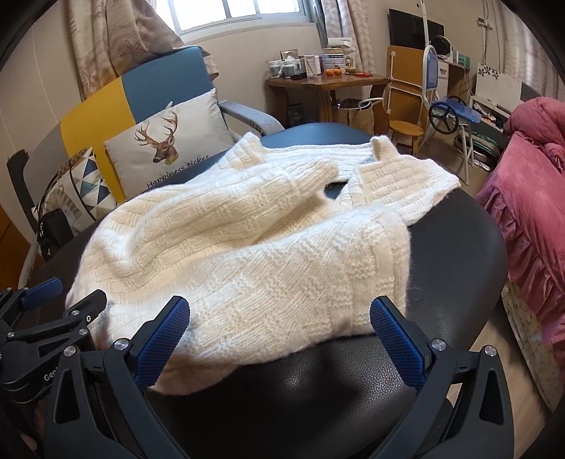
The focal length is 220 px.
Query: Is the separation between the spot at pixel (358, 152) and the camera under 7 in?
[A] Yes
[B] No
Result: B
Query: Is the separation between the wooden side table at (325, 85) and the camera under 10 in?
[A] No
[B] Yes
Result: A
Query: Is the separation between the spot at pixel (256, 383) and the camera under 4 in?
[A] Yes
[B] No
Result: B
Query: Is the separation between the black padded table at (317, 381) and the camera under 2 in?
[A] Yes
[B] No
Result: B
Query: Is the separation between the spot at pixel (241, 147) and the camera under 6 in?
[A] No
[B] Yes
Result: A
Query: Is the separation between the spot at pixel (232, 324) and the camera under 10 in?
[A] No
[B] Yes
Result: B
